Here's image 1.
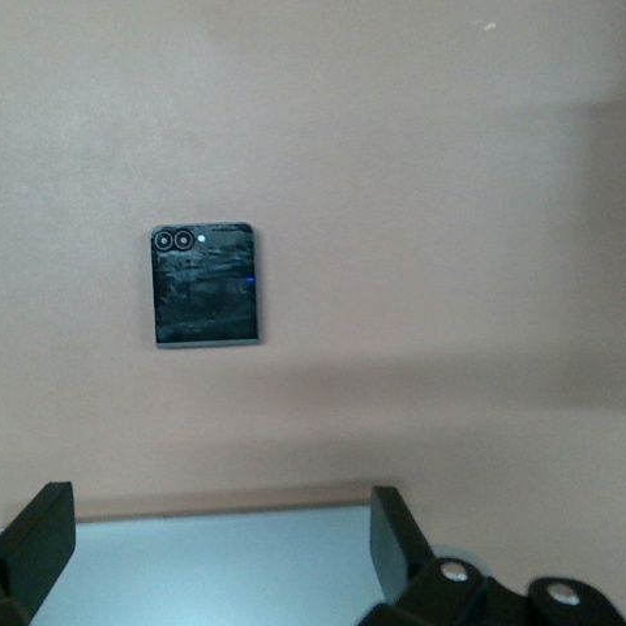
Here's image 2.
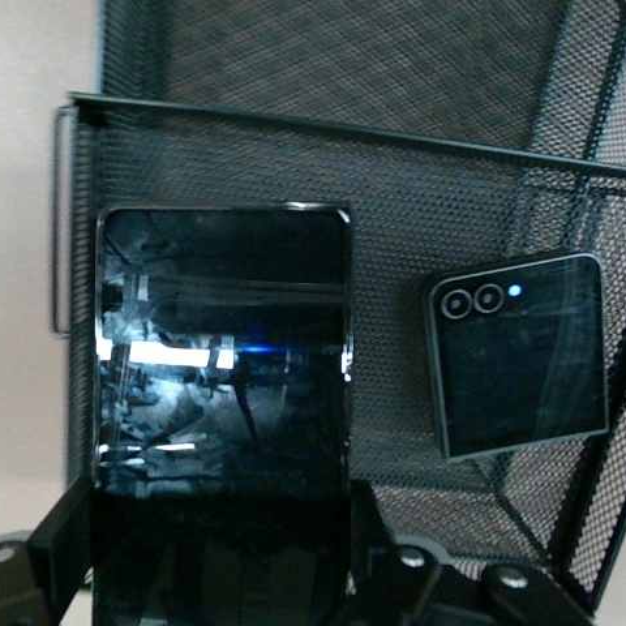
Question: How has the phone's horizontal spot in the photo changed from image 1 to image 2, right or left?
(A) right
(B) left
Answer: (A)

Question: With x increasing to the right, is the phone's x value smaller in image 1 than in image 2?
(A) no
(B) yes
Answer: (B)

